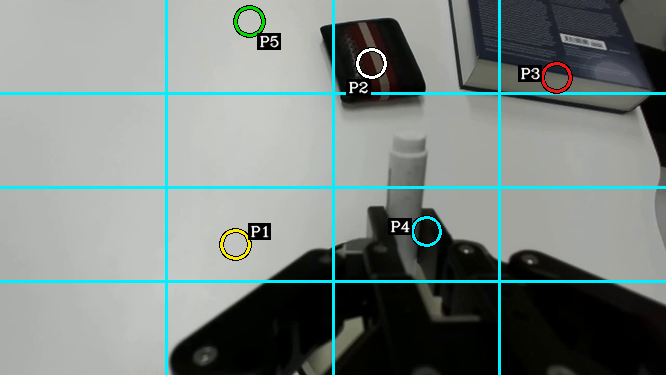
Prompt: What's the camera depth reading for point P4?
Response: ~15.1 centimeters

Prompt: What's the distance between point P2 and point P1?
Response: ~22.5 centimeters

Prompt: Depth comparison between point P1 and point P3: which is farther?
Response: point P3

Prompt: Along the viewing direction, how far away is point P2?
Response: ~39.0 centimeters

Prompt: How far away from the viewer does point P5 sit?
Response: ~42.6 centimeters

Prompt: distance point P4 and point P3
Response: ~35.7 centimeters

